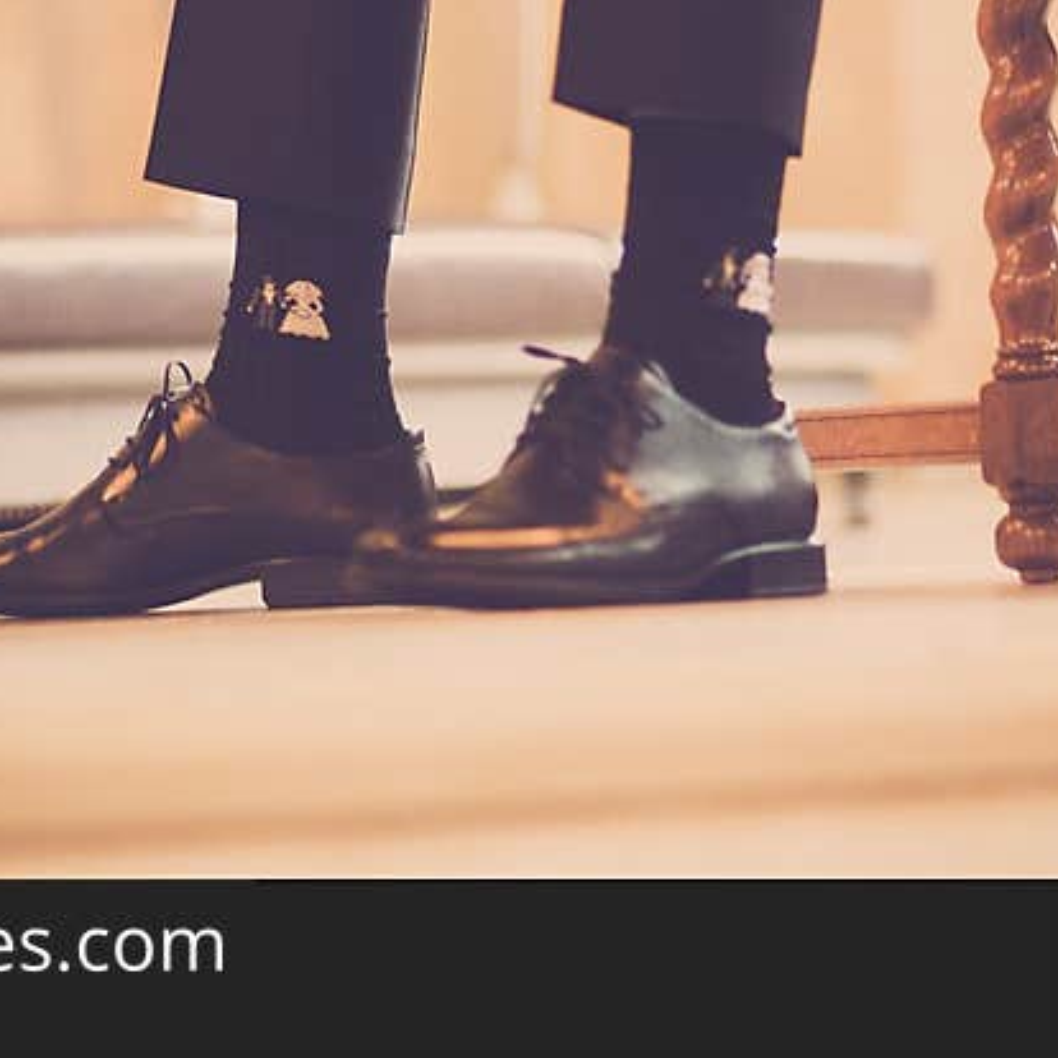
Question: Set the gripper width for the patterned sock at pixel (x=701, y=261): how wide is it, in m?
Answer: approx. 0.077 metres

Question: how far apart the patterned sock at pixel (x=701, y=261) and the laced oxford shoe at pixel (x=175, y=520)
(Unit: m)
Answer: approx. 0.324 metres

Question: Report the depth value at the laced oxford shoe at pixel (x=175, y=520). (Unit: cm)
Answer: approx. 249.7 centimetres

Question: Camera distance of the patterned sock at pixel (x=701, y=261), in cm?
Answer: approx. 237.3 centimetres

